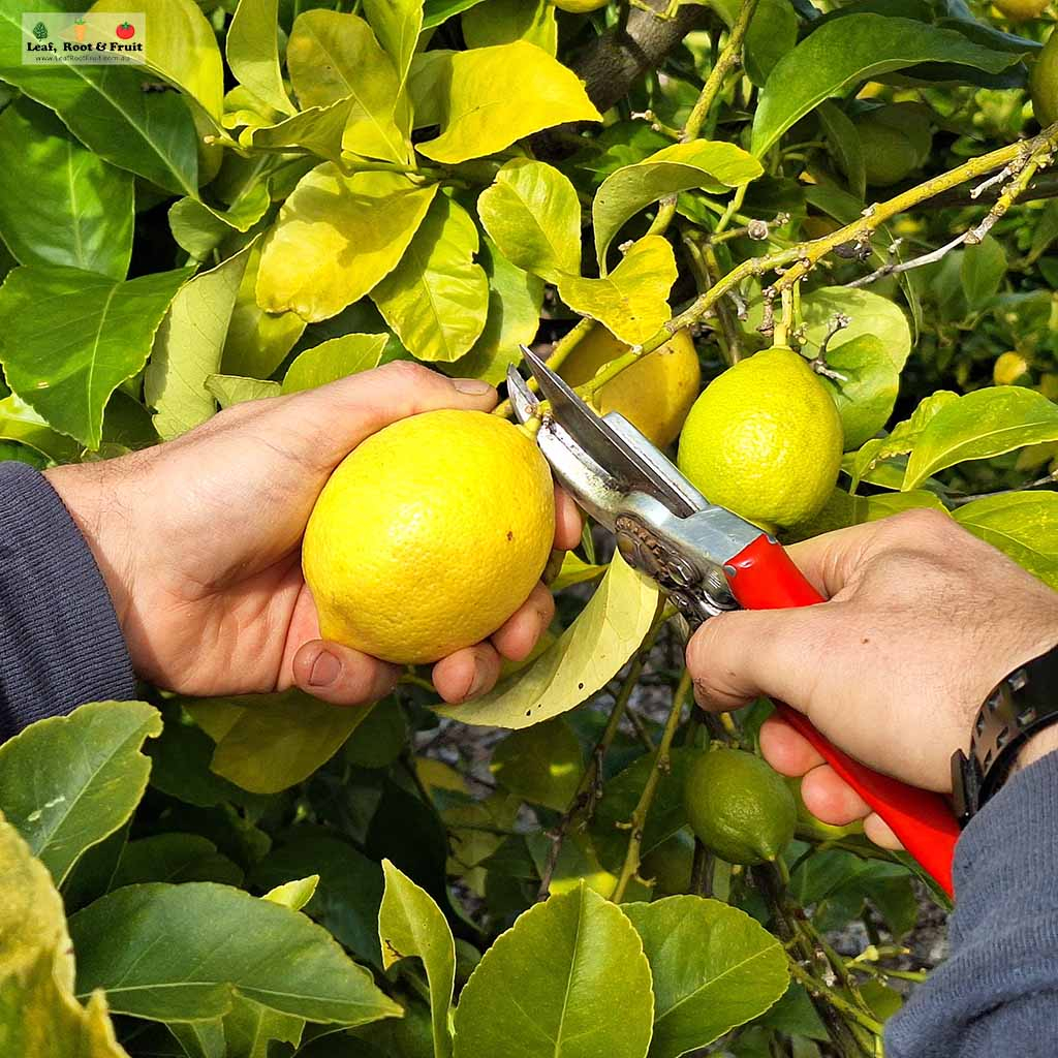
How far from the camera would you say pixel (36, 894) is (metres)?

Roughly 0.424 metres from the viewpoint.

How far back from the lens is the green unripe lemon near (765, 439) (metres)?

Looks like 0.585 metres.

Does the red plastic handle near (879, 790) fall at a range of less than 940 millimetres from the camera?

yes

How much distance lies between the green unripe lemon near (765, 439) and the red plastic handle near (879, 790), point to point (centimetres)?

Around 11.9 centimetres, point to point.

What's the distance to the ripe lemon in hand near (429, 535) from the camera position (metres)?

Roughly 0.586 metres.

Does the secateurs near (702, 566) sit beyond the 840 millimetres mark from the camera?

no

